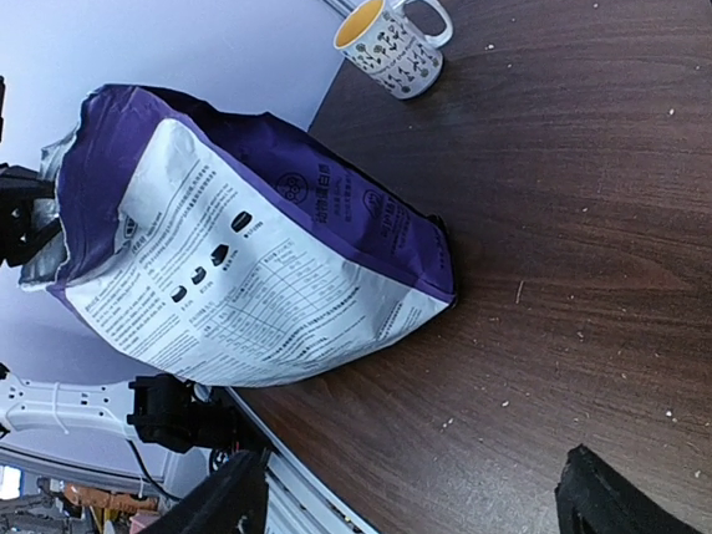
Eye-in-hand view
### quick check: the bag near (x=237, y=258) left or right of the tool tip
Left

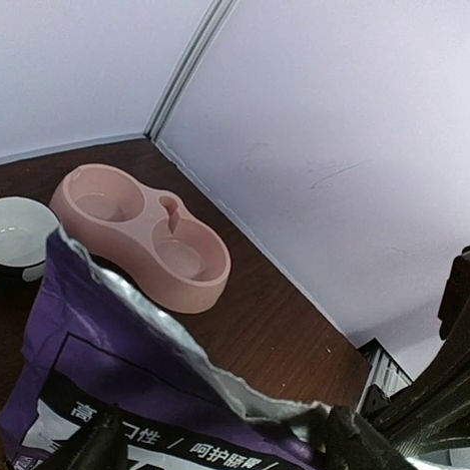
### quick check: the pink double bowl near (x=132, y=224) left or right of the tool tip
Left

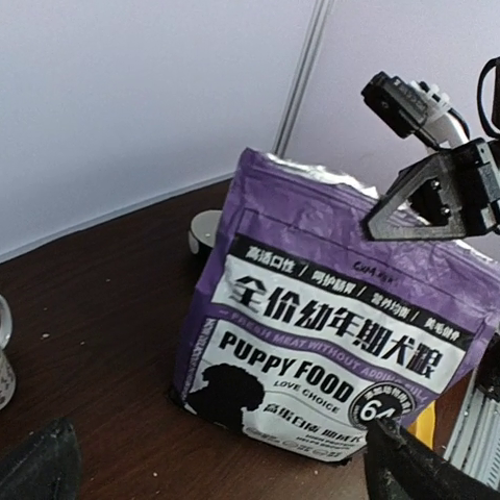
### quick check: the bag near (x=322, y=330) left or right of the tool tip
Right

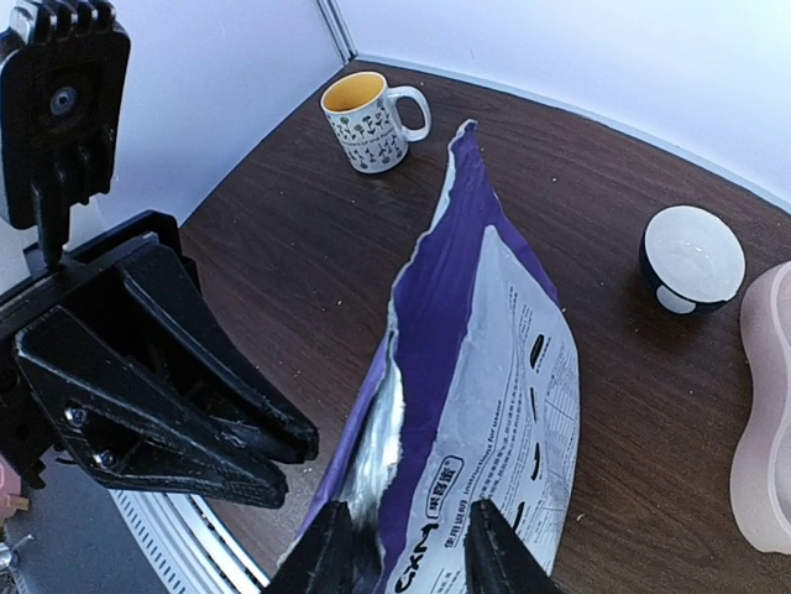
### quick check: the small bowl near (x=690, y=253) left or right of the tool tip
Right

